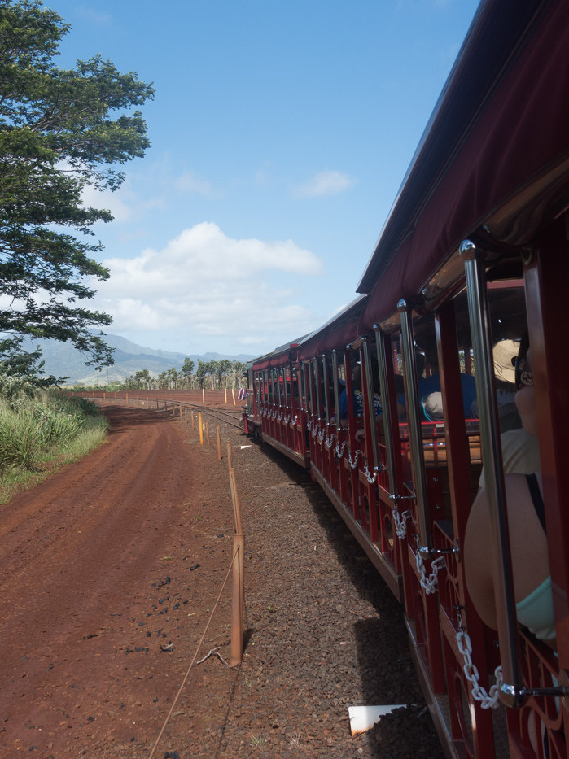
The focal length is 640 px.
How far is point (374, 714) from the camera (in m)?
3.658
